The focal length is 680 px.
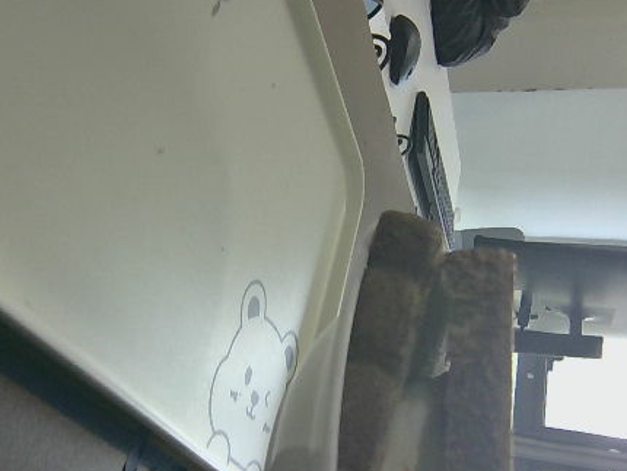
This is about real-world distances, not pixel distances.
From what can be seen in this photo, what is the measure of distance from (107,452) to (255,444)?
14.6 cm

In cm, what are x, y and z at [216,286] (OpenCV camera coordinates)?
(-5.0, 2.6, 34.4)

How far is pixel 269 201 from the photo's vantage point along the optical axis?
1.320 ft

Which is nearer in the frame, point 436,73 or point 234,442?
point 234,442

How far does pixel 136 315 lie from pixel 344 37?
321 mm

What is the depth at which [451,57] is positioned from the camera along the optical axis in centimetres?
144.0

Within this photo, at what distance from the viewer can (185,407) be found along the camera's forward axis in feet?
1.05

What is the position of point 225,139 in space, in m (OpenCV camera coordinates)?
(-0.045, -0.049, 0.346)

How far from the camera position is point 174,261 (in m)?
0.31

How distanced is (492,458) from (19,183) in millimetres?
165

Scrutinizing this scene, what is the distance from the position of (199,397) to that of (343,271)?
0.694ft

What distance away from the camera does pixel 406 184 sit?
745mm

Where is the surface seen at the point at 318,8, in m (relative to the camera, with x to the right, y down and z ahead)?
(0.003, -0.155, 0.464)

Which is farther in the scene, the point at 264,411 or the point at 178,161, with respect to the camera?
the point at 264,411

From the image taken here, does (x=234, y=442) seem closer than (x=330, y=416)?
No

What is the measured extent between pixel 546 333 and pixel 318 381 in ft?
3.93

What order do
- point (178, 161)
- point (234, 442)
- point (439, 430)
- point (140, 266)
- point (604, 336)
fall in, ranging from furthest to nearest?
point (604, 336)
point (234, 442)
point (178, 161)
point (140, 266)
point (439, 430)

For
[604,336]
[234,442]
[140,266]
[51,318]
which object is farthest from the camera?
[604,336]

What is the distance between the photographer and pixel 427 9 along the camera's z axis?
1.33m

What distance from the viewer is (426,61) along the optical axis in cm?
134.5

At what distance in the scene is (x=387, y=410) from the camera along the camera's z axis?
0.461 ft

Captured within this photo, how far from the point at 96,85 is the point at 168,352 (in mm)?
122

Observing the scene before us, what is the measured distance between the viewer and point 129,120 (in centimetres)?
26.9
